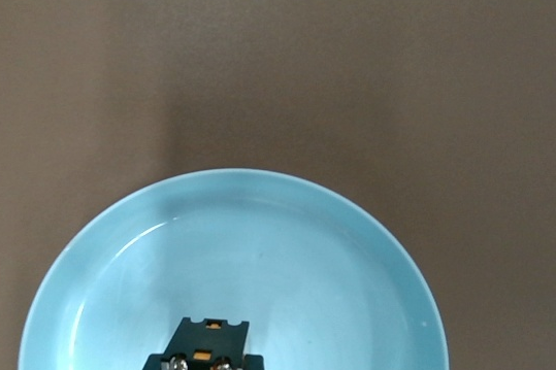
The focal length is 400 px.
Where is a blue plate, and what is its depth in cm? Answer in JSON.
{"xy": [265, 248], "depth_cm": 18.5}
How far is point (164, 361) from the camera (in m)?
0.138
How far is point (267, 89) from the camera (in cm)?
18.2
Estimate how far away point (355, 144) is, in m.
0.185
